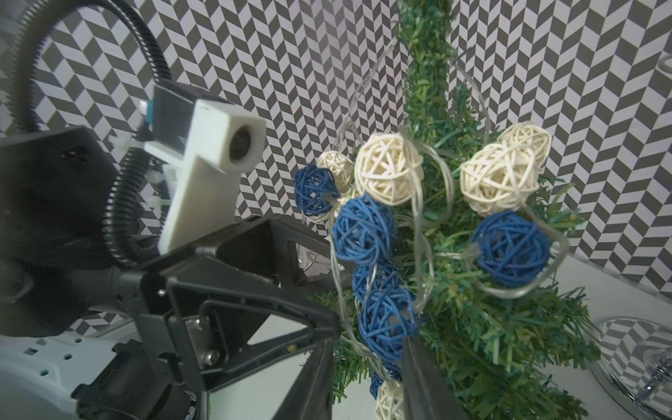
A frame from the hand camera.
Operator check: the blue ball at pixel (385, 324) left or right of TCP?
right

